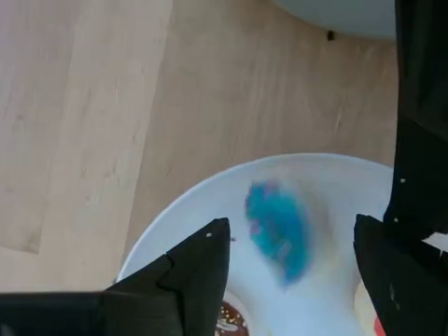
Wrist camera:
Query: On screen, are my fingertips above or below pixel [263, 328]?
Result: Above.
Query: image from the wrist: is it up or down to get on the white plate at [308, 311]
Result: down
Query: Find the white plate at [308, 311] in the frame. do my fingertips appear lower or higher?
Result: Higher.
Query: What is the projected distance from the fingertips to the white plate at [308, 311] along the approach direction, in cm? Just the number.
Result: 3.1
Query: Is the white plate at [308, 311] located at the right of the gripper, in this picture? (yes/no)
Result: Yes.
